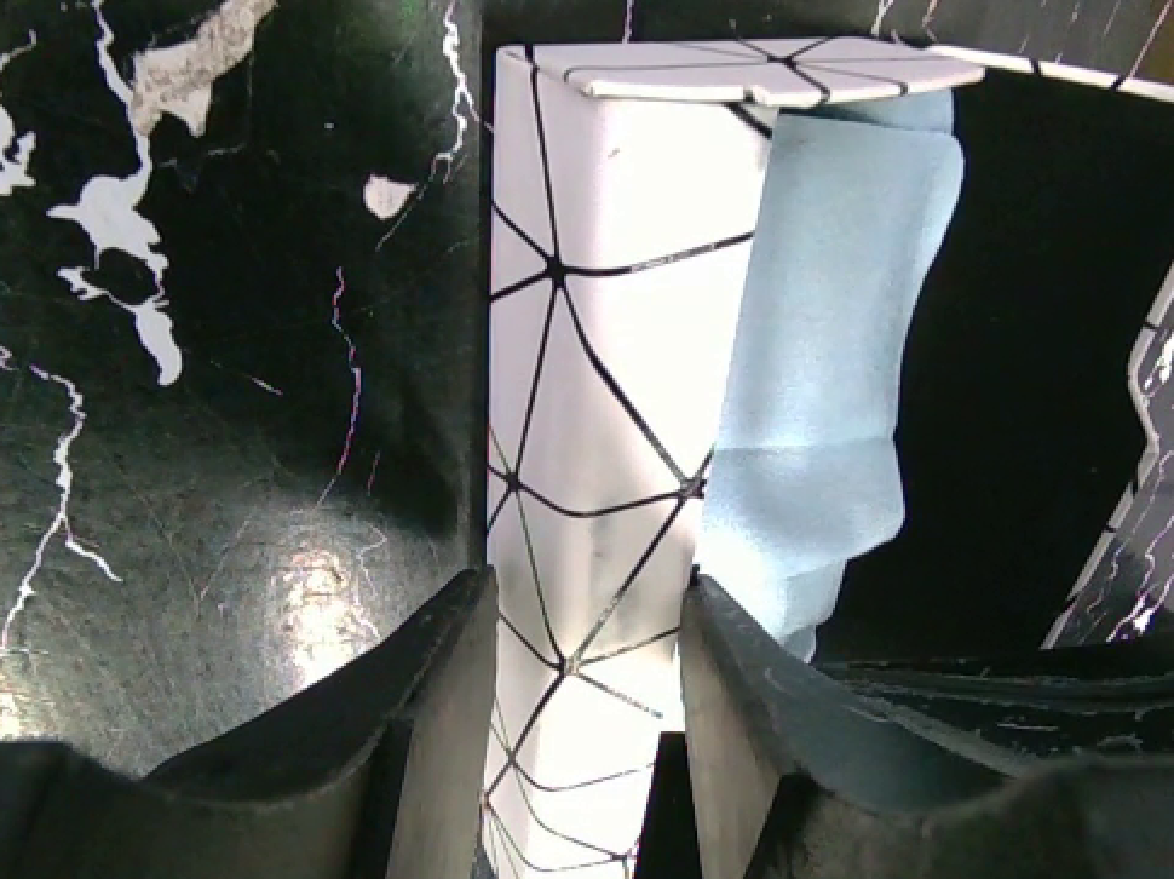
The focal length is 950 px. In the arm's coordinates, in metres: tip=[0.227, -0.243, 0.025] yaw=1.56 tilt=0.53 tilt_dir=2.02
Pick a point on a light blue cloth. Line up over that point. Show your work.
Light blue cloth: pixel (865, 180)
Where the gripper would land: (584, 591)
Gap right in the picture: about 0.050 m
Gap up in the picture: about 0.056 m
Picture right, in the arm's axes = (cos(yaw), sin(yaw)) = (cos(1.56), sin(1.56)) = (0.011, 1.000)
Picture up, in the arm's axes = (-sin(yaw), cos(yaw)) = (-1.000, 0.011)
Move = gap right * picture right + gap up * picture up = 0.050 * (0.011, 1.000) + 0.056 * (-1.000, 0.011) = (-0.055, 0.051) m
Goal = tip + move = (0.227, -0.243) + (-0.055, 0.051) = (0.172, -0.192) m
Length of the move = sqrt((-0.055)^2 + 0.051^2) = 0.075 m
Lined up to begin with (within 0.02 m)? 0.075 >= 0.02, so no
